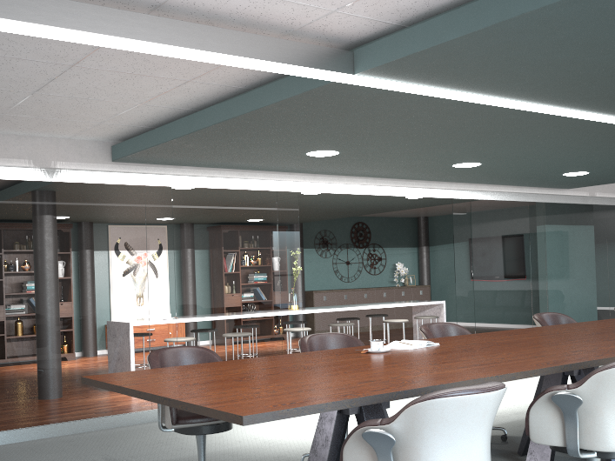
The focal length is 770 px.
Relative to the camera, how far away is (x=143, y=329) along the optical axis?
607 cm

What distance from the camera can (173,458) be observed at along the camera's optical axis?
4763 millimetres

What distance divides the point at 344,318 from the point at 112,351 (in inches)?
191

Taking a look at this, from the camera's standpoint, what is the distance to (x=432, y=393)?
7.66 feet

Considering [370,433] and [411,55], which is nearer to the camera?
[370,433]

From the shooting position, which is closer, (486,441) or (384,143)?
(486,441)

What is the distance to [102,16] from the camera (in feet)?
9.42

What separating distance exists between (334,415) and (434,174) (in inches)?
174

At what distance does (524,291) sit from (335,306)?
237cm

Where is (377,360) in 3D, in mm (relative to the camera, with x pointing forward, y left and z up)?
(3620, -329, -614)

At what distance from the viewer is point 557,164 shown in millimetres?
7003

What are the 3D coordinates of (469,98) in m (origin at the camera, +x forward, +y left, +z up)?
(4.10, -0.85, 0.69)

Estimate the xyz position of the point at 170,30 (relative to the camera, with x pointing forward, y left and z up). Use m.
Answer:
(3.04, 0.53, 0.77)

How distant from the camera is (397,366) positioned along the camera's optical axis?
11.0 feet

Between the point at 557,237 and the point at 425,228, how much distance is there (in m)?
6.58

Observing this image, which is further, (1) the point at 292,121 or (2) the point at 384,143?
(2) the point at 384,143

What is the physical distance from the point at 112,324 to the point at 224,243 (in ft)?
3.93

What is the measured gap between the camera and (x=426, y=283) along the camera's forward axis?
15.8m

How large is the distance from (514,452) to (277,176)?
10.6 feet

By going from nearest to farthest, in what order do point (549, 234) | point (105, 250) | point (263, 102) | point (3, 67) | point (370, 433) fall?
point (370, 433)
point (3, 67)
point (263, 102)
point (105, 250)
point (549, 234)

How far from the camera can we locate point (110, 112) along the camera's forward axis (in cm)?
492

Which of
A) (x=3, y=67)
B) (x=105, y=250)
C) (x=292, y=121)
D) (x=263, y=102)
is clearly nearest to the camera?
(x=3, y=67)

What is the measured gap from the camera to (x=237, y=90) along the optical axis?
4473 millimetres
